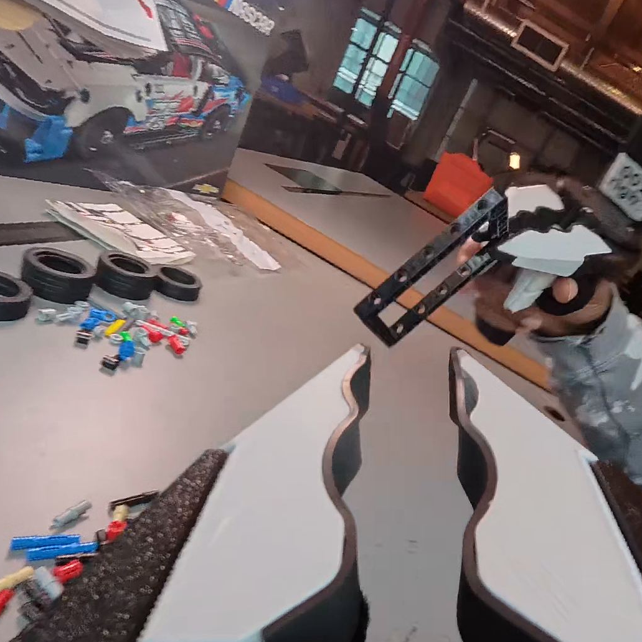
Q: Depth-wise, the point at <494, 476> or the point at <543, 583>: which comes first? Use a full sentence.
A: Of the point at <494, 476> and the point at <543, 583>, the shallower in depth is the point at <543, 583>.
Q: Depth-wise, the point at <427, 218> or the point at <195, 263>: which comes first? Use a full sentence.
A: Of the point at <427, 218> and the point at <195, 263>, the shallower in depth is the point at <195, 263>.
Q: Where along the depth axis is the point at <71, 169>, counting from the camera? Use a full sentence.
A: The point at <71, 169> appears at a camera distance of 0.618 m.
